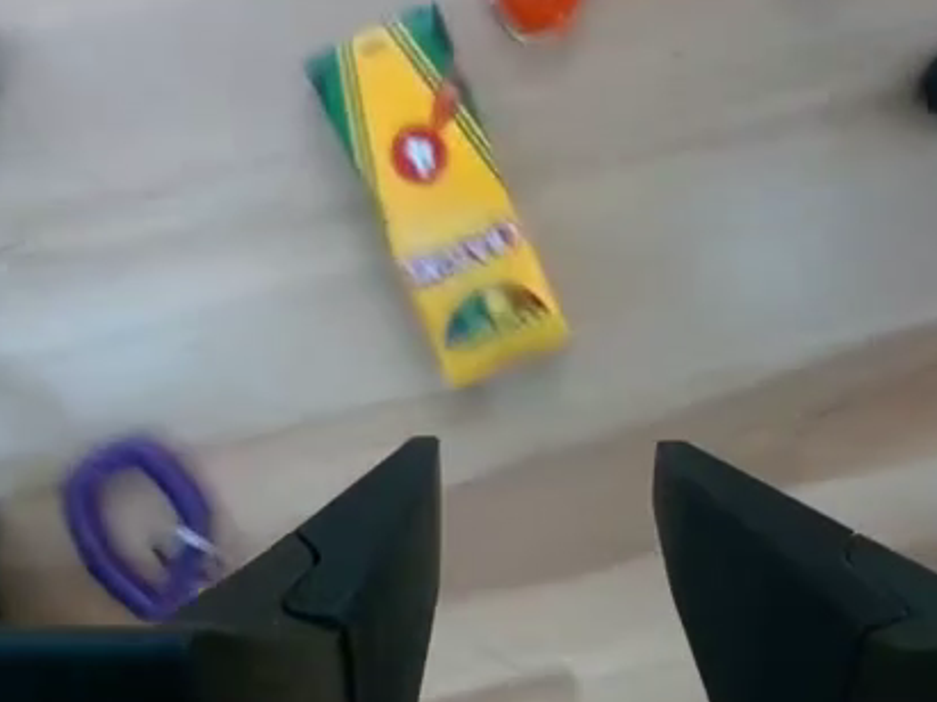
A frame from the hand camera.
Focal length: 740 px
the orange coil located at [534, 3] above/below tool axis (wrist cam):
Up: 0.075 metres
the yellow Crayola crayon packet located at [393, 92] sideways distance from gripper:
Left: 0.032 metres
end effector to the orange coil located at [534, 3] axial:
0.122 metres
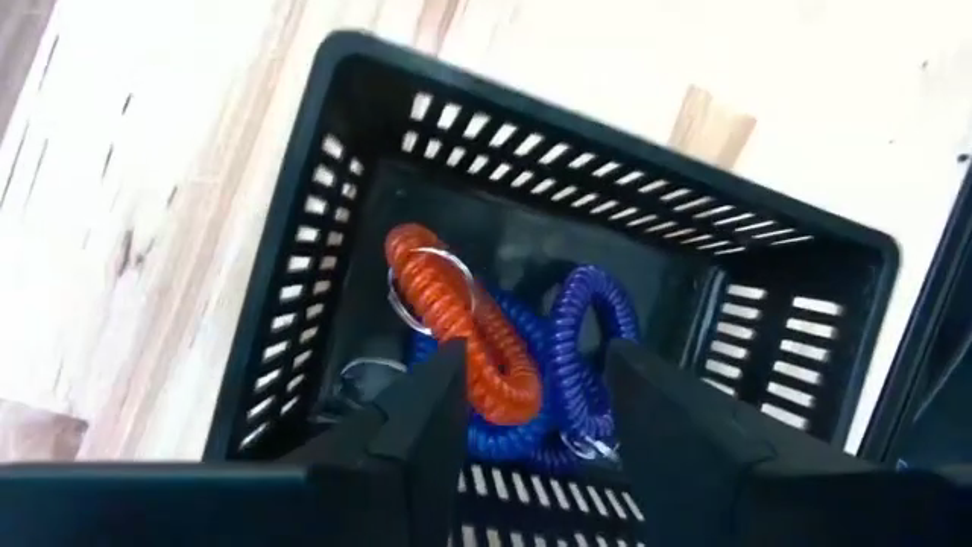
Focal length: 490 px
the orange coil located at [504, 394] above/below tool axis (wrist cam):
Down: 0.013 metres
the orange coil located at [504, 394] sideways distance from gripper:
Left: 0.006 metres
end effector to the orange coil located at [504, 394] axial:
0.008 metres
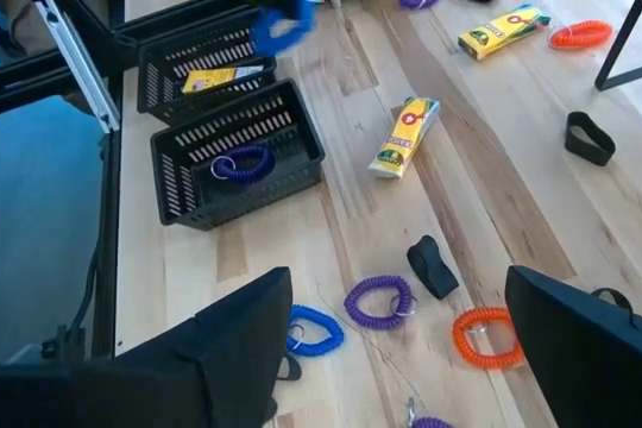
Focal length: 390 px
the black frame rail located at [606, 82] above/below tool axis (wrist cam):
Up: 0.045 metres
the yellow packet located at [419, 112] sideways distance from gripper:
Right: 0.037 metres
end effector to the yellow packet located at [419, 112] axial:
0.299 metres
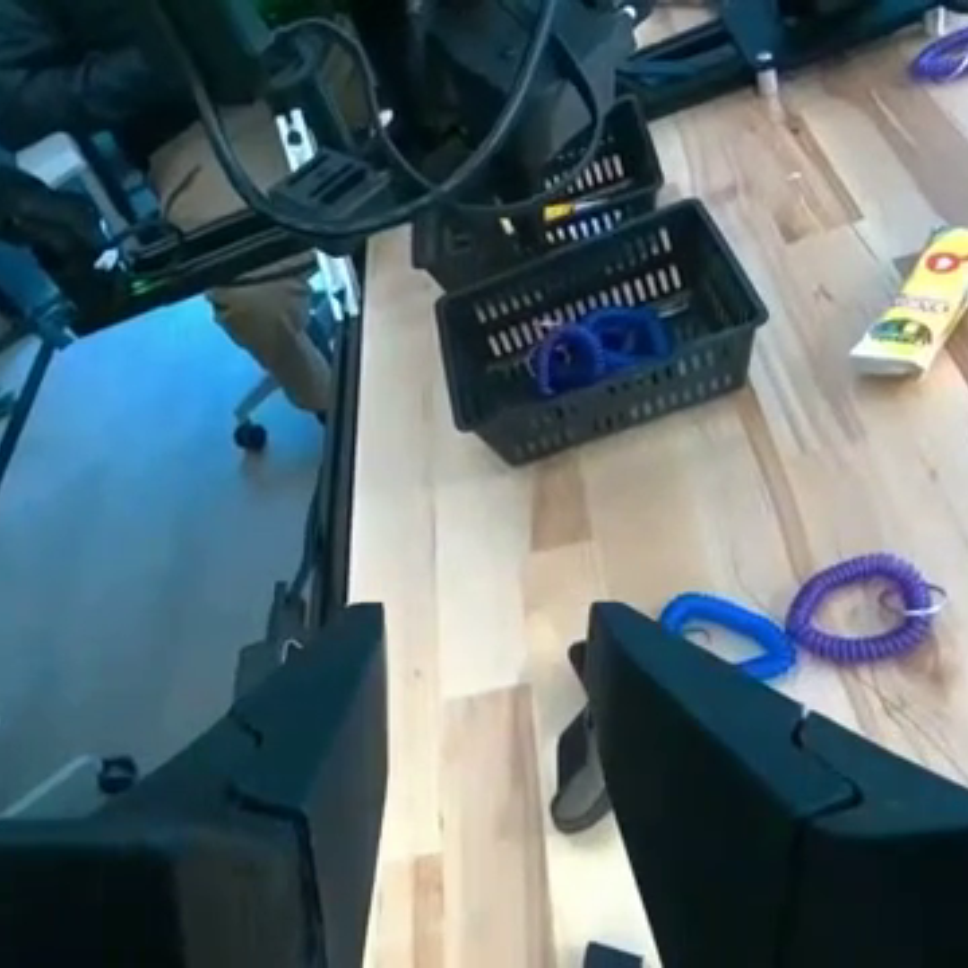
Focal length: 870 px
the yellow packet located at [961, 259] above/below tool axis (wrist cam):
Up: 0.012 metres
the yellow packet located at [961, 259] sideways distance from gripper:
Right: 0.248 metres
end effector to the yellow packet located at [961, 259] axial:
0.331 metres
